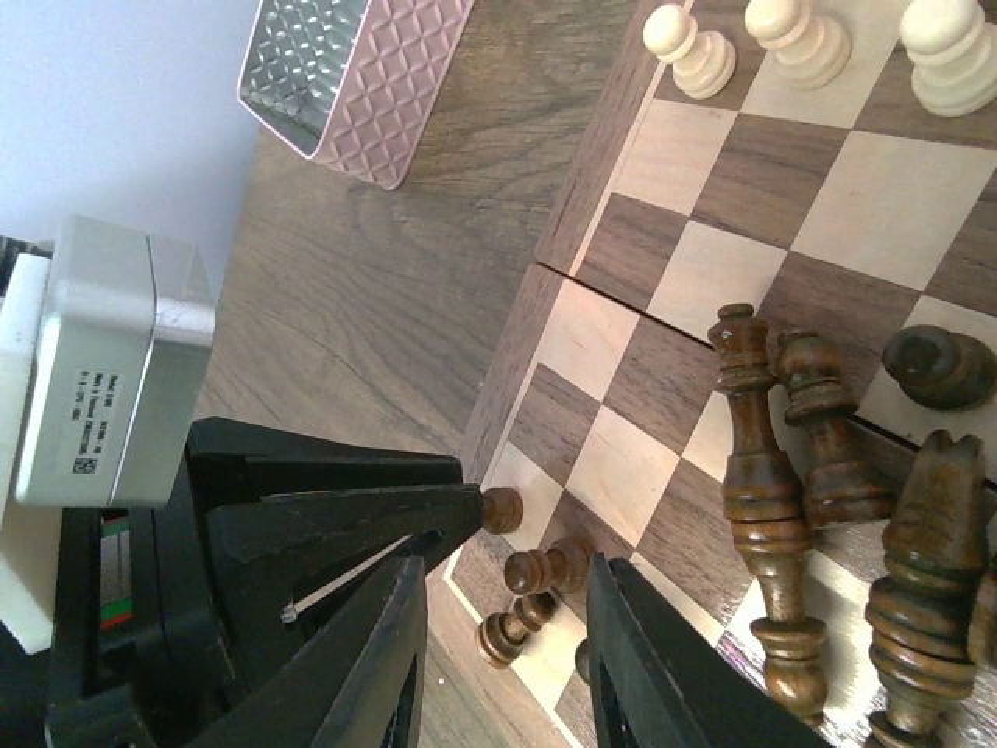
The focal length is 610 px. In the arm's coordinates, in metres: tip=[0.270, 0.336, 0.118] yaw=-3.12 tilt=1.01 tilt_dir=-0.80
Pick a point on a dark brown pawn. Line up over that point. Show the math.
Dark brown pawn: pixel (843, 490)
Spot straight below the gripper: (742, 567)
Offset right in the picture ≈ 0.030 m
Offset up in the picture ≈ 0.017 m
Picture right, in the arm's axes = (cos(yaw), sin(yaw)) = (cos(-3.12), sin(-3.12)) = (-1.000, -0.022)
Picture up, in the arm's axes = (-sin(yaw), cos(yaw)) = (0.022, -1.000)
Move = offset right × picture right + offset up × picture up = 0.030 × (-1.000, -0.022) + 0.017 × (0.022, -1.000) = (-0.030, -0.018) m
Goal = tip + move = (0.270, 0.336) + (-0.030, -0.018) = (0.240, 0.318) m
Distance to move = √((-0.030)² + (-0.018)²) = 0.035 m
Lined up to begin with (within 0.02 m)? 0.035 ≥ 0.02, so no
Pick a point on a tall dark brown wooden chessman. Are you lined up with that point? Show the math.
Tall dark brown wooden chessman: pixel (764, 491)
Spot straight below the gripper: (742, 567)
Offset right in the picture ≈ 0.015 m
Offset up in the picture ≈ 0.017 m
Picture right, in the arm's axes = (cos(yaw), sin(yaw)) = (cos(-3.12), sin(-3.12)) = (-1.000, -0.022)
Picture up, in the arm's axes = (-sin(yaw), cos(yaw)) = (0.022, -1.000)
Move = offset right × picture right + offset up × picture up = 0.015 × (-1.000, -0.022) + 0.017 × (0.022, -1.000) = (-0.015, -0.017) m
Goal = tip + move = (0.270, 0.336) + (-0.015, -0.017) = (0.255, 0.319) m
Distance to move = √((-0.015)² + (-0.017)²) = 0.023 m
Lined up (within 0.02 m)? 0.023 ≥ 0.02, so no
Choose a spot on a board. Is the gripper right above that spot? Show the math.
Board: pixel (832, 206)
Spot straight below the gripper: (742, 567)
Offset right in the picture ≈ 0.032 m
Offset up in the picture ≈ 0.081 m
Picture right, in the arm's axes = (cos(yaw), sin(yaw)) = (cos(-3.12), sin(-3.12)) = (-1.000, -0.022)
Picture up, in the arm's axes = (-sin(yaw), cos(yaw)) = (0.022, -1.000)
Move = offset right × picture right + offset up × picture up = 0.032 × (-1.000, -0.022) + 0.081 × (0.022, -1.000) = (-0.030, -0.082) m
Goal = tip + move = (0.270, 0.336) + (-0.030, -0.082) = (0.240, 0.254) m
Distance to move = √((-0.030)² + (-0.082)²) = 0.087 m
Lined up (within 0.02 m)? 0.087 ≥ 0.02, so no
